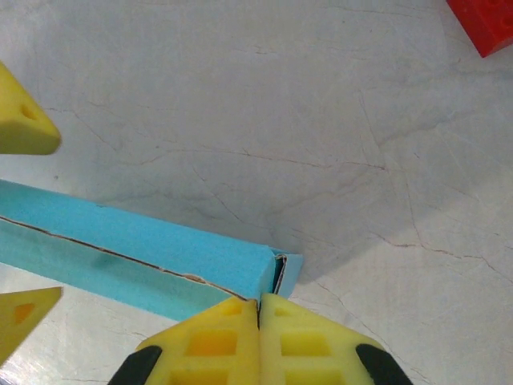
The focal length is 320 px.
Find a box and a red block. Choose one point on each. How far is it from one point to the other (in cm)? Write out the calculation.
Box: pixel (171, 270), depth ≈ 9.0 cm
Red block: pixel (485, 19), depth ≈ 19.4 cm
Difference in the image plane ≈ 21.2 cm
Depth difference = 19.4 - 9.0 = 10.4 cm
Distance = sqrt(difference in the image plane^2 + depth difference^2) = sqrt(21.2^2 + 10.4^2) = 23.6 cm
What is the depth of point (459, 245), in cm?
20.2
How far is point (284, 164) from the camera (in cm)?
23.1
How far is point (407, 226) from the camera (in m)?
0.209
